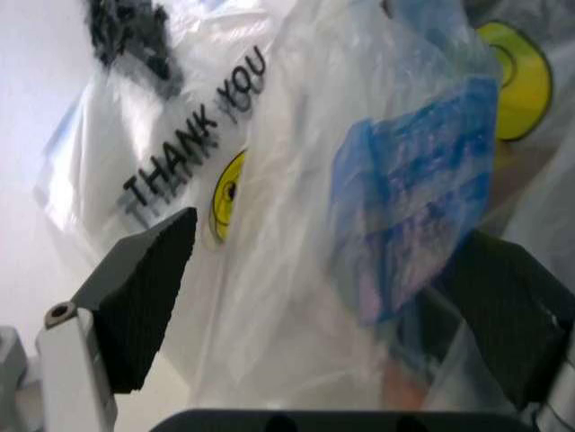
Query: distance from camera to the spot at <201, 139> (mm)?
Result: 382
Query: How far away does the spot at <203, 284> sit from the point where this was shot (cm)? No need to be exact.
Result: 37
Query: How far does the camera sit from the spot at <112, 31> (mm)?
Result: 339
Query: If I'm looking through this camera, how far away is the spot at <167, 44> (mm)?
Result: 365
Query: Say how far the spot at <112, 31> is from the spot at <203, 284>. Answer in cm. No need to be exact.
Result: 25
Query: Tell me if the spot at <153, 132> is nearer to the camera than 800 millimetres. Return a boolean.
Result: True
